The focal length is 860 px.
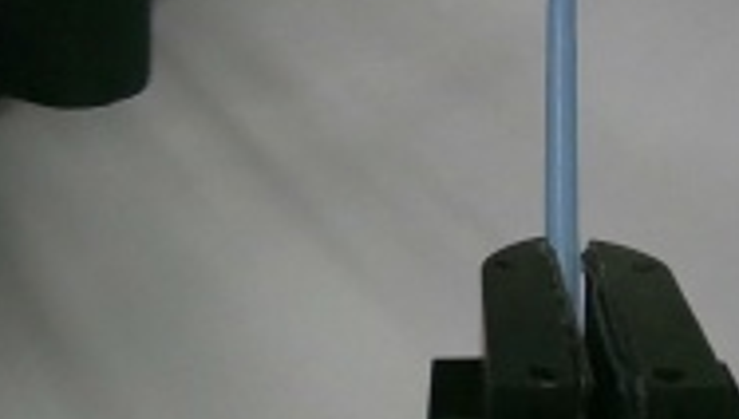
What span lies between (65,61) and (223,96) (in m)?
0.168

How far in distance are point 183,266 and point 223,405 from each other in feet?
0.146

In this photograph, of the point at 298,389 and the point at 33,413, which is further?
the point at 33,413

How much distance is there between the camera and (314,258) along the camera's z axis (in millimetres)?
229

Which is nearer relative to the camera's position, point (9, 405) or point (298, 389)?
point (298, 389)

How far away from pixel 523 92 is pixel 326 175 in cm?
5.9

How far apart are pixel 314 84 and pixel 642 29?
0.096 metres

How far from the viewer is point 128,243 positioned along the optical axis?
10.04 inches

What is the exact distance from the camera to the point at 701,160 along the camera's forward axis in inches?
8.00

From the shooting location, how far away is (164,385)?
22.6 centimetres

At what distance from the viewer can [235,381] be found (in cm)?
21.8

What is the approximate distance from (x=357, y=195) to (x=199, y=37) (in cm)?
9.1

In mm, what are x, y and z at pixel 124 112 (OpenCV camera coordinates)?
(-75, -30, 284)

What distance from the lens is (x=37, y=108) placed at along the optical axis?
0.301 m

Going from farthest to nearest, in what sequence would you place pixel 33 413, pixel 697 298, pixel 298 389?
pixel 33 413, pixel 298 389, pixel 697 298

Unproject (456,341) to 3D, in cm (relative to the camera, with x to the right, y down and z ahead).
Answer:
(2.1, 3.2, 20.2)

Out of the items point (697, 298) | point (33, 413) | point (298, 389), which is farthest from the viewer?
point (33, 413)

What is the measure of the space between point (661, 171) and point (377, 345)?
82mm

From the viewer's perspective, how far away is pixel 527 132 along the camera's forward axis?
22.6 cm

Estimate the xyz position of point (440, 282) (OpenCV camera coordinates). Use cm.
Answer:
(1.8, 1.8, 21.2)

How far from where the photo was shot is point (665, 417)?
0.067 m

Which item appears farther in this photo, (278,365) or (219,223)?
(219,223)

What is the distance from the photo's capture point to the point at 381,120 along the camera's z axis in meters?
0.246
